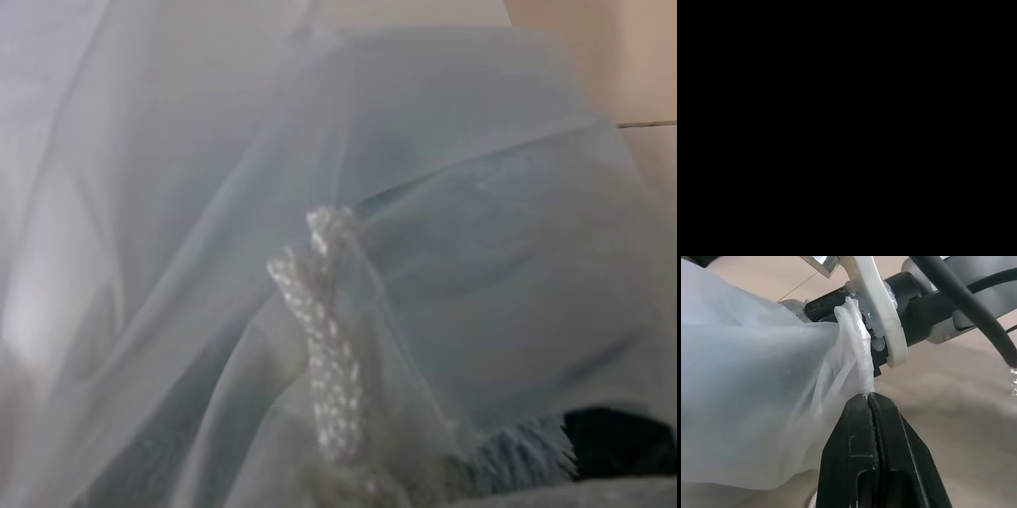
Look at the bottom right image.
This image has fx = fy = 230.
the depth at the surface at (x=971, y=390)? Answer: 20.6 cm
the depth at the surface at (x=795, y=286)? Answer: 31.2 cm
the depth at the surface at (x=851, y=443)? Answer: 6.4 cm
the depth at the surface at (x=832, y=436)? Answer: 6.8 cm
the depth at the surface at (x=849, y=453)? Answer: 6.0 cm
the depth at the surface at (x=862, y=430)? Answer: 6.8 cm
